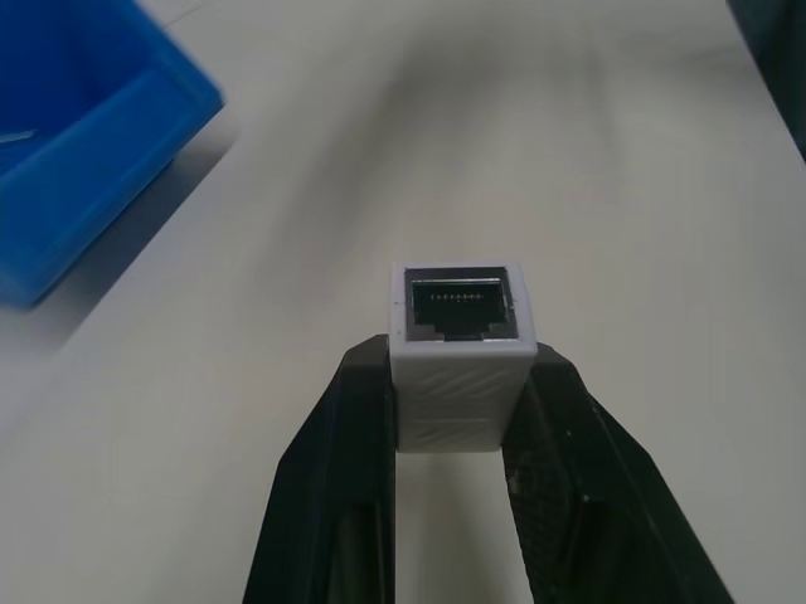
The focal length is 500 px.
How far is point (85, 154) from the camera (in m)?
0.152
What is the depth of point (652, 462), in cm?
6.4
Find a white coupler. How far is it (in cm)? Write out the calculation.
Pixel: (462, 349)
Edges: (391, 359), (534, 357)
Span in pixels = √((534 - 391)² + (359 - 357)²) = 143 px
Physical span ≈ 2.1 cm
Distance = focal length × physical span / span in pixels = 500 × 2.1 / 143 = 7.3 cm
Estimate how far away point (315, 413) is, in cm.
7.0
